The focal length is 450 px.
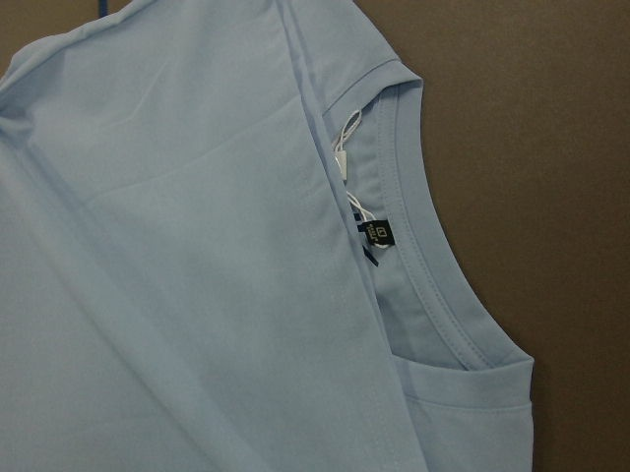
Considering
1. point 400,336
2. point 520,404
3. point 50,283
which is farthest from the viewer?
point 50,283

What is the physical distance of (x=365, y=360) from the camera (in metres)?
0.236

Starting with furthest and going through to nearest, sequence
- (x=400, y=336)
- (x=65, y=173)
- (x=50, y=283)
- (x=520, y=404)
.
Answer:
1. (x=65, y=173)
2. (x=50, y=283)
3. (x=400, y=336)
4. (x=520, y=404)

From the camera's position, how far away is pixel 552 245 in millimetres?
218

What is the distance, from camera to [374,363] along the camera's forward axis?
0.234 meters

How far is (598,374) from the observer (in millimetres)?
198

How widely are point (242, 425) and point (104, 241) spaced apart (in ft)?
0.546

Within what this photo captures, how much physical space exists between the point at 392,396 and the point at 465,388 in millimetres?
35

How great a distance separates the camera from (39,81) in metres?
0.407

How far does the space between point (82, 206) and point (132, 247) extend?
0.209ft

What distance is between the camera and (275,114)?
11.74 inches

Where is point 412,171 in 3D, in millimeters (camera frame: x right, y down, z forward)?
(54, -35, 254)

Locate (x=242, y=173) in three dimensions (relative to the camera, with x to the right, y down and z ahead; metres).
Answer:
(-0.048, -0.040, 0.297)

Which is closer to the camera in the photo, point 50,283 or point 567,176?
point 567,176

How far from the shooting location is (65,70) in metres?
0.396

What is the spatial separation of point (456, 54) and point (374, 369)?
0.182 m

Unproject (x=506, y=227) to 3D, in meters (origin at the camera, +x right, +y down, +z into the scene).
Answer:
(0.095, -0.003, 0.228)

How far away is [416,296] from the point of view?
236 mm

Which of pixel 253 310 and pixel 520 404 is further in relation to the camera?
pixel 253 310

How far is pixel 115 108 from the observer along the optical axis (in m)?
0.358

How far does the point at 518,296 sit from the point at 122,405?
24.1 centimetres

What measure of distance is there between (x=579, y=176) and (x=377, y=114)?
0.113 metres

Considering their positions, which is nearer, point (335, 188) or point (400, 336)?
point (400, 336)
